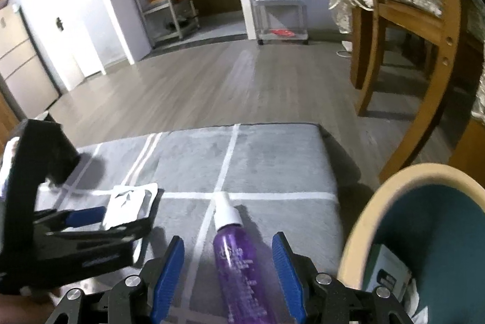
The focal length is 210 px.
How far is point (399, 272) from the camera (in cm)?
21.7
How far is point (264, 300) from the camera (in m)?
0.122
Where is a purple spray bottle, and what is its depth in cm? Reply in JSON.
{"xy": [243, 287], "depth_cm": 12.6}
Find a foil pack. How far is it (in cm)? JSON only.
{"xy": [129, 206], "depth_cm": 22.0}
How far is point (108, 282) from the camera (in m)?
0.174
